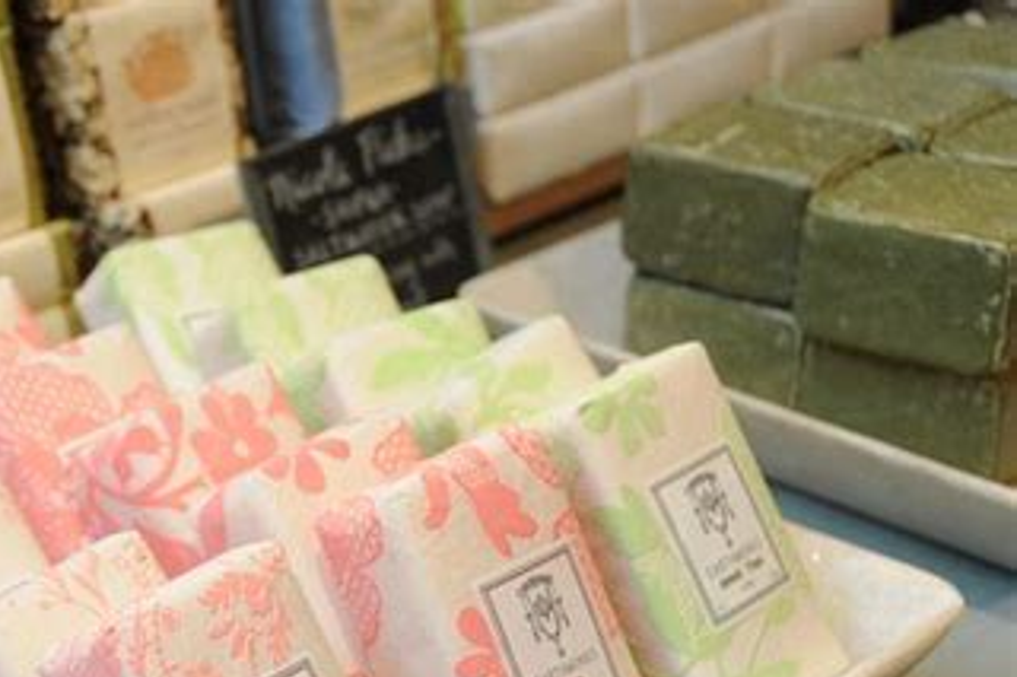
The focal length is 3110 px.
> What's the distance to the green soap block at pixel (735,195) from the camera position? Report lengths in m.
0.832 m
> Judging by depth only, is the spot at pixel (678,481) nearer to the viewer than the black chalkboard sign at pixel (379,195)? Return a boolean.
true
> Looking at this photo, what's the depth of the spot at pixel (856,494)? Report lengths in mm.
805 mm
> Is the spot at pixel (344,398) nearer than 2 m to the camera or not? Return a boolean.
true
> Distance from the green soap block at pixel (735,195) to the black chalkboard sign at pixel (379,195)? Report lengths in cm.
12.2 cm
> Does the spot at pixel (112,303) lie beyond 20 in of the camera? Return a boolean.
true
